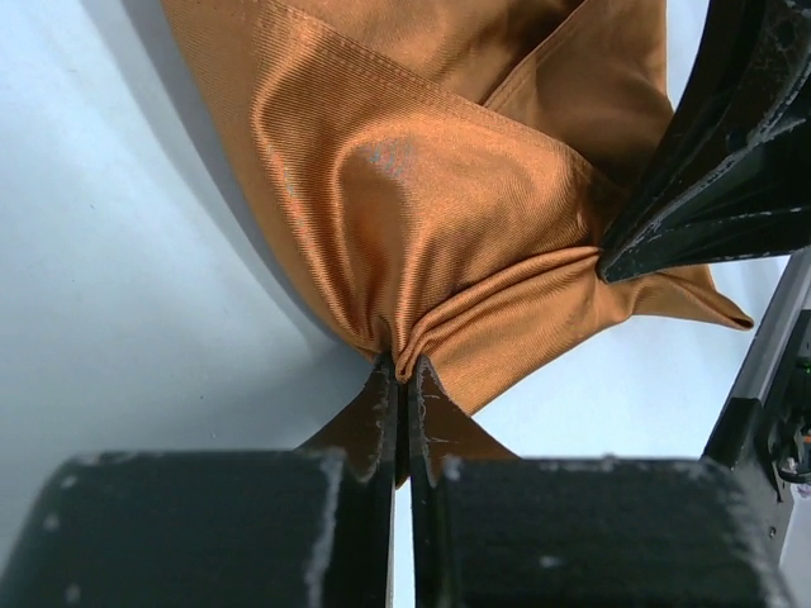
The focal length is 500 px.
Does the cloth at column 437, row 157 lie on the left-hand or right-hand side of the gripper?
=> right
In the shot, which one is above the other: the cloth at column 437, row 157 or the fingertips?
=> the cloth at column 437, row 157
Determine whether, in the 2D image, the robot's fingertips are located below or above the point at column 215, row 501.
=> above
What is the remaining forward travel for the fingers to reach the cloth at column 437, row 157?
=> 2.2 in
